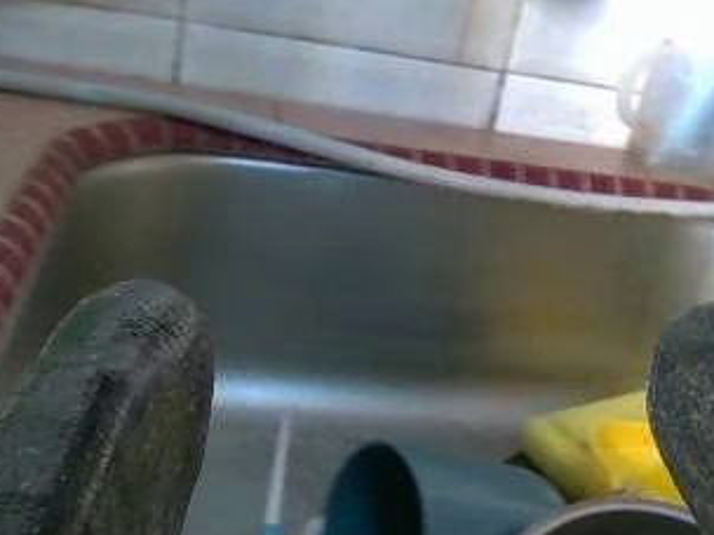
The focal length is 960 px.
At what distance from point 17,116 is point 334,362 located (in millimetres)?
206

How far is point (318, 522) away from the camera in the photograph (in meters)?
0.447

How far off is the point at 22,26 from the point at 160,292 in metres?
0.463

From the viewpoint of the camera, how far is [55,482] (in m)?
0.065

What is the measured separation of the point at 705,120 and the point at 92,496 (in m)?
0.515

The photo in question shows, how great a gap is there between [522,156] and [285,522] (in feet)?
0.781

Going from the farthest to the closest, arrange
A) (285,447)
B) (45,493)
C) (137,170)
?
(285,447), (137,170), (45,493)

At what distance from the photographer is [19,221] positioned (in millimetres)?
337

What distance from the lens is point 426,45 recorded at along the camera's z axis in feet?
1.804

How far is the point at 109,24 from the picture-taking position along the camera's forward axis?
0.519 m

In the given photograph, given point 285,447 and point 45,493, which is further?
point 285,447

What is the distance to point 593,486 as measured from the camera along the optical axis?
45.8 centimetres

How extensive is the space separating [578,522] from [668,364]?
296 millimetres

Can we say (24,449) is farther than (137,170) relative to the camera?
No

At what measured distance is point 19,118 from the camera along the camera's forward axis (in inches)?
17.06

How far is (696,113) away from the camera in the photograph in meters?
0.524

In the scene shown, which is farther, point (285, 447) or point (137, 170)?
point (285, 447)

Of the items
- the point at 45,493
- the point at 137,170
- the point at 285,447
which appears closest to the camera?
the point at 45,493

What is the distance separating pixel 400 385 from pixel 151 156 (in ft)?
0.616

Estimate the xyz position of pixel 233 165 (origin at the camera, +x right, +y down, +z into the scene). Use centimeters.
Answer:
(-6.2, -5.1, 47.2)

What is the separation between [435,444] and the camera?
1.716 feet

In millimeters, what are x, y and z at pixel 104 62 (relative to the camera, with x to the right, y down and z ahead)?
(-141, -115, 527)

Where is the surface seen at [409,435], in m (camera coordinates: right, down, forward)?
(0.029, 0.092, 0.523)
